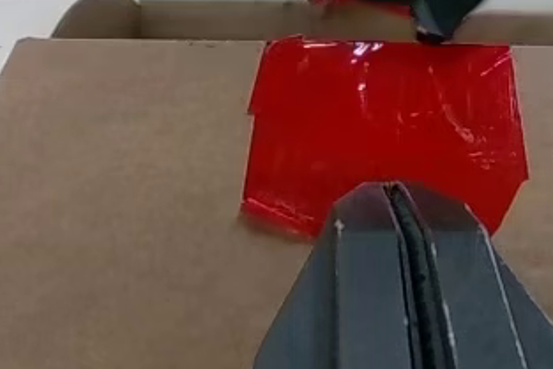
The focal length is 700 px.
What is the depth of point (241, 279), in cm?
10.2
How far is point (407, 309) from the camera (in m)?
0.065
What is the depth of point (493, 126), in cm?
11.8
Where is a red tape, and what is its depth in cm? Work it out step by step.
Pixel: (384, 135)
Opposite edges: (251, 136), (523, 146)
Size in the image = √((523 − 251)² + (146 − 136)²) = 272 px
True size ≈ 4.5 cm
Distance from the camera = focal length × true size ÷ size in the image = 700 × 4.5 ÷ 272 = 11.6 cm
